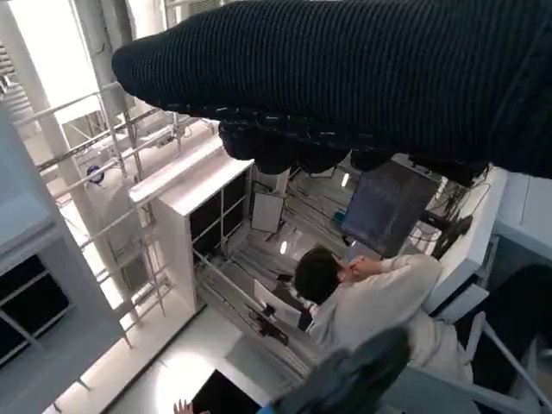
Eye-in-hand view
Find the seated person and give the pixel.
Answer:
column 370, row 302
